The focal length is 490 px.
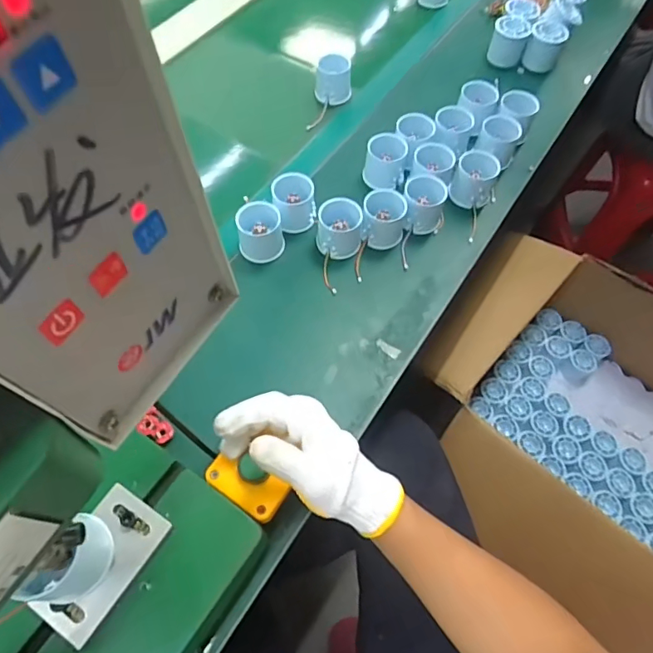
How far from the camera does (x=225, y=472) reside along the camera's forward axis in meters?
0.420

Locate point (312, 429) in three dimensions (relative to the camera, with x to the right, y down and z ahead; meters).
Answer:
(-0.012, 0.087, 0.414)

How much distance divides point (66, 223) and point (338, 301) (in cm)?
46.0

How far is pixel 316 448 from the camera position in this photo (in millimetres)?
400

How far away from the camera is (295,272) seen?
0.605m

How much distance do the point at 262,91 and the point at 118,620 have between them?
74.7cm

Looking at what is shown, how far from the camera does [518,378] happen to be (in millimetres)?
1058

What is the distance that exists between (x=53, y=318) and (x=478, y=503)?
33.61 inches

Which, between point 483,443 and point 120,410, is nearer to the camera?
point 120,410

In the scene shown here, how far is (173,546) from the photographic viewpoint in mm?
387

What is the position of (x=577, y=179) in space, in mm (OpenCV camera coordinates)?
(779, -457, 1523)

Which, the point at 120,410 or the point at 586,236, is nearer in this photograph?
the point at 120,410

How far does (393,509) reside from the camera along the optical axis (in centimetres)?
41.6

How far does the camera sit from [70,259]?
131 mm

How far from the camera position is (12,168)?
4.15 inches

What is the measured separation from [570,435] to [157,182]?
1038 millimetres

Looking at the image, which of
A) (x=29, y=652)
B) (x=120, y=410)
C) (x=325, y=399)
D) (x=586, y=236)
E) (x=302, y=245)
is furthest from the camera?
(x=586, y=236)

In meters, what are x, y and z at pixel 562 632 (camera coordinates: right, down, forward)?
(0.198, 0.257, 0.413)

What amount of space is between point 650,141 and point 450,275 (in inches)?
32.11

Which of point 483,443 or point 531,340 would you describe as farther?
point 531,340

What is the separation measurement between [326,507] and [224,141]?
0.656 metres

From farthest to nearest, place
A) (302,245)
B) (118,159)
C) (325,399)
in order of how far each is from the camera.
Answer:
(302,245) > (325,399) > (118,159)

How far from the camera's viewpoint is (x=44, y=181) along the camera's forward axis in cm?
11.4
